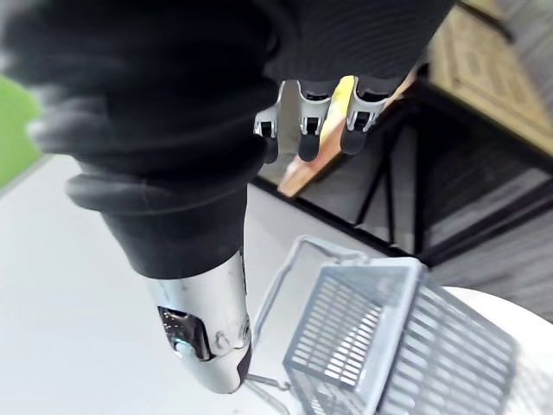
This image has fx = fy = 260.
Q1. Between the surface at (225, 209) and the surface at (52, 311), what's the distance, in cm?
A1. 91.5

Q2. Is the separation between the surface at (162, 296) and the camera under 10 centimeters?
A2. yes

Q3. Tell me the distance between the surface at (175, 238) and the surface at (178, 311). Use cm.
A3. 2.7

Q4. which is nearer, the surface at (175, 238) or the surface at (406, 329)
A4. surface at (175, 238)

